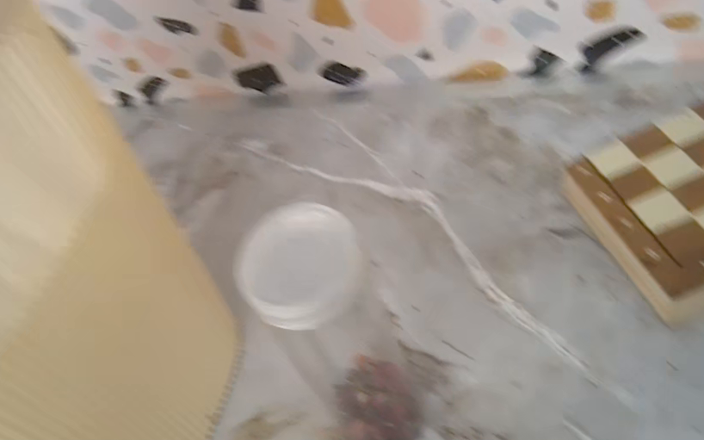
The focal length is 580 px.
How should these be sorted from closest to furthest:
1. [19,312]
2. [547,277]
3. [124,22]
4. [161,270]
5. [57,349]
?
[19,312] → [57,349] → [161,270] → [547,277] → [124,22]

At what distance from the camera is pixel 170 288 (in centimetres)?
35.4

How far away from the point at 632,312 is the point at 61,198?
1.138 ft

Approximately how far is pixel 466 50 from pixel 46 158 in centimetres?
41.8

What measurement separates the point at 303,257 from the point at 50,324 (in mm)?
128

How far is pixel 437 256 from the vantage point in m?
0.454

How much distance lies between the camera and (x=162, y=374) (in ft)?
1.146

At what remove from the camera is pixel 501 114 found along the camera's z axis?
1.728 ft

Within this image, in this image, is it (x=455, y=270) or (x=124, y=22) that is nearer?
(x=455, y=270)

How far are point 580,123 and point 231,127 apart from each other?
342 millimetres

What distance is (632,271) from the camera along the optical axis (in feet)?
1.268

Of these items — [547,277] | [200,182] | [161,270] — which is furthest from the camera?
[200,182]

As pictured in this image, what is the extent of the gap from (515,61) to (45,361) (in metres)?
0.470

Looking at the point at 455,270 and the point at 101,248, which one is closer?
the point at 101,248

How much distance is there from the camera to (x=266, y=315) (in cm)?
24.8

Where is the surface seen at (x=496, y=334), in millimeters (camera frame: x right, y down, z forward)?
(97, 75, 403)

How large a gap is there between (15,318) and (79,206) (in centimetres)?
5.8

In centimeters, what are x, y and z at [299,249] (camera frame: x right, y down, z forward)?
(-2.5, 1.3, 25.8)

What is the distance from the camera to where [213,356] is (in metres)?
0.405

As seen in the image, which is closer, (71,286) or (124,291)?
(71,286)

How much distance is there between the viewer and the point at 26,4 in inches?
9.76

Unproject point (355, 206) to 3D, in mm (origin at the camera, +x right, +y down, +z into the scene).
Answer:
(1, -9, 507)

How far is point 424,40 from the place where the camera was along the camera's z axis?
0.575 metres
